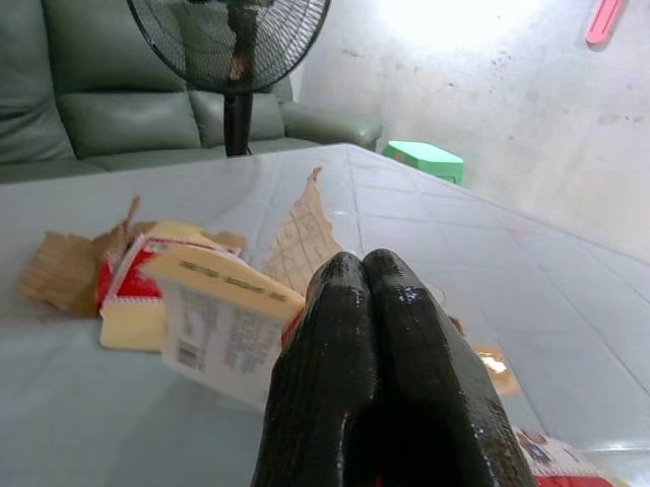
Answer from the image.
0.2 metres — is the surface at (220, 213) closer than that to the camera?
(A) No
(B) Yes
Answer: A
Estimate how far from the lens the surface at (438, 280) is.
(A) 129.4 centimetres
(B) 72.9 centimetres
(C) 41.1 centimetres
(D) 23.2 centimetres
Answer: C
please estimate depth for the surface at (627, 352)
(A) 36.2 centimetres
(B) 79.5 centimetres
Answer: A
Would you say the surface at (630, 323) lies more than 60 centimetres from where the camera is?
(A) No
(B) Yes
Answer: A
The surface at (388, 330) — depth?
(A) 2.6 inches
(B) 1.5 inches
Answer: A
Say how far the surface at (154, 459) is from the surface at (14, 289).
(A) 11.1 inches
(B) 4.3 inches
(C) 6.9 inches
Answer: C
